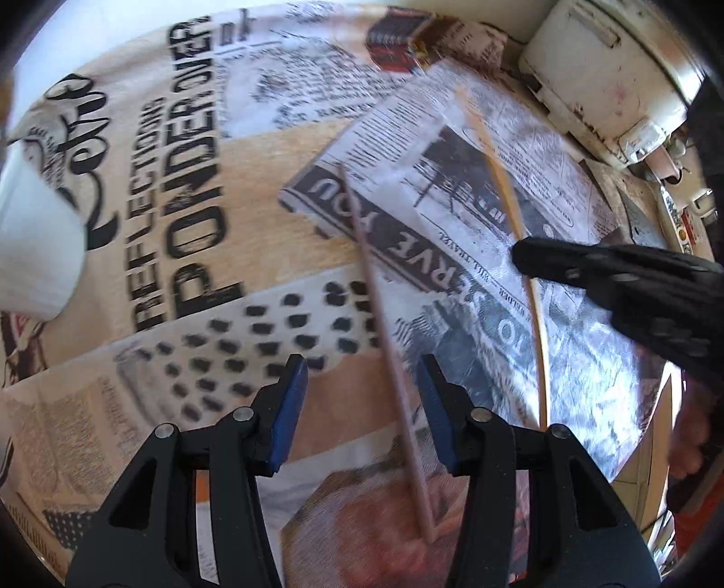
(1) From the viewpoint of this shot, is the newspaper-print counter at [190, 253] under 3.4 inches away?
Solution: no
(2) distance camera the pink chopstick at [389, 344]
In inches, please. Digits only.
Solution: 5.5
(3) Give me the direct distance from the pink chopstick at [389, 344] to the newspaper-print counter at [190, 253]. In inches, please. Digits only.
Solution: 4.7
(4) Estimate the camera's range to the spot at [197, 348]. In inches, please. Digits only.
Solution: 4.7
(5) How far does the spot at [343, 269] lie from the point of view of this shot in inches? Digits only.
Solution: 5.7
(6) Looking at this photo, what's the depth of the spot at [351, 463] in inches? Digits only.
Solution: 4.7
(7) How much farther away does the spot at [441, 297] sit than the spot at [332, 503] in inches? Digits only.
Solution: 1.6
